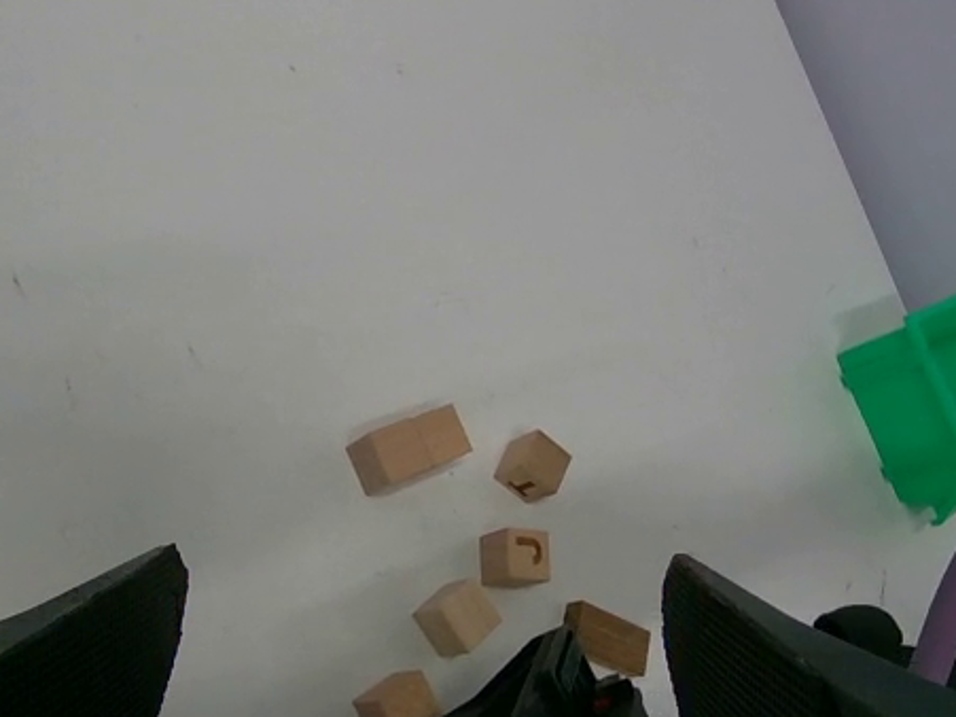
Question: Say whether the plain block seen at x=611, y=641 is less than 18 cm from the pincer tips. True or false?
Answer: false

